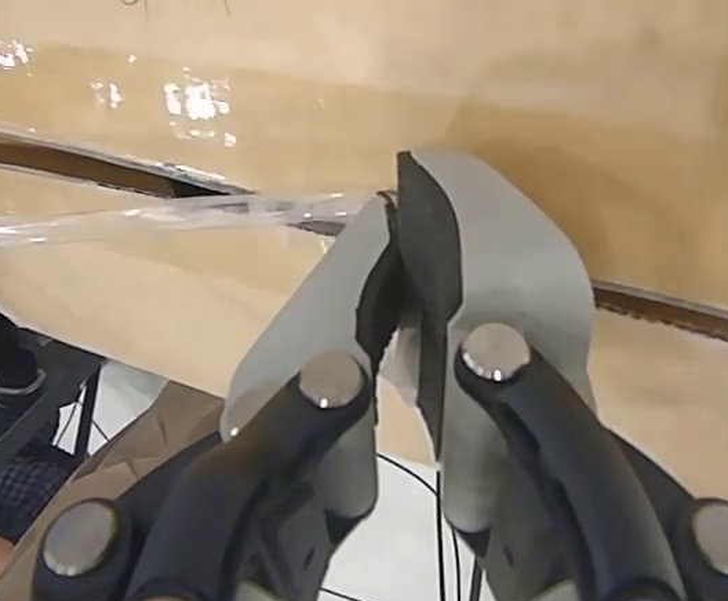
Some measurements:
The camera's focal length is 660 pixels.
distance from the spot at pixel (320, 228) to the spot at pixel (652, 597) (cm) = 9.9
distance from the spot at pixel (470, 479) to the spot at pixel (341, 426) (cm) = 2.2
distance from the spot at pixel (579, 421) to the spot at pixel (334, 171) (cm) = 7.6
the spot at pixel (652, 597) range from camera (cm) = 6.5
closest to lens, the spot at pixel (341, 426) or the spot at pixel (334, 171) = spot at pixel (341, 426)
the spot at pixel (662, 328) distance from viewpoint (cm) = 11.7
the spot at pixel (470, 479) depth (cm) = 9.4
